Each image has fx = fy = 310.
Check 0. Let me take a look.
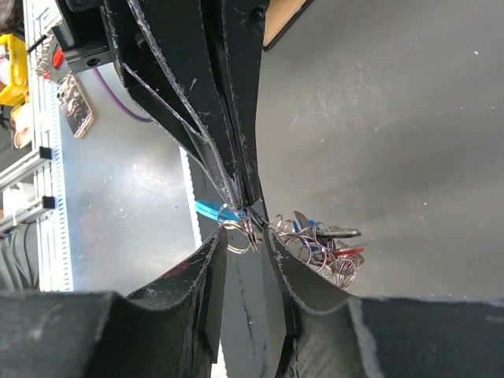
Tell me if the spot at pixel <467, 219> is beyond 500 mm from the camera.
no

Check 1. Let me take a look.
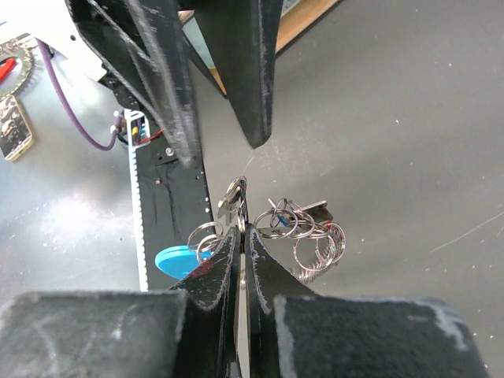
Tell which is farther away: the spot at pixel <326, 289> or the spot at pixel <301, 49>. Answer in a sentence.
The spot at pixel <301, 49> is deeper.

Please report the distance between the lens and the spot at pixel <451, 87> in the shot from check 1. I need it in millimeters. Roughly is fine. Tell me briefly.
About 411 mm.

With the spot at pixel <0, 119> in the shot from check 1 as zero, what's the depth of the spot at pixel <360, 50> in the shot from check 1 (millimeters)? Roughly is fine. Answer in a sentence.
I'd say -179 mm.

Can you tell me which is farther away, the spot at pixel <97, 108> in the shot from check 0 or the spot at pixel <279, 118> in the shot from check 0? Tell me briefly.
the spot at pixel <97, 108> in the shot from check 0

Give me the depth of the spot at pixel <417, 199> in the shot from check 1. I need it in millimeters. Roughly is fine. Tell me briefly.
Maybe 385 mm.

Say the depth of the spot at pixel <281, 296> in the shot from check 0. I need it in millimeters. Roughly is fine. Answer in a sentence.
The camera is 77 mm from the spot at pixel <281, 296> in the shot from check 0.

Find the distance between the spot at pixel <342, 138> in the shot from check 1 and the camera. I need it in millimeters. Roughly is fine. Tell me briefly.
Around 434 mm.

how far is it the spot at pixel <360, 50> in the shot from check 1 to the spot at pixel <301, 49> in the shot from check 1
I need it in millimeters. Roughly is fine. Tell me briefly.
Estimated: 91 mm.

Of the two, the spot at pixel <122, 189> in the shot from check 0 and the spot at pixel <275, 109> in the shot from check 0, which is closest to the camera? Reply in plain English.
The spot at pixel <275, 109> in the shot from check 0, I think.

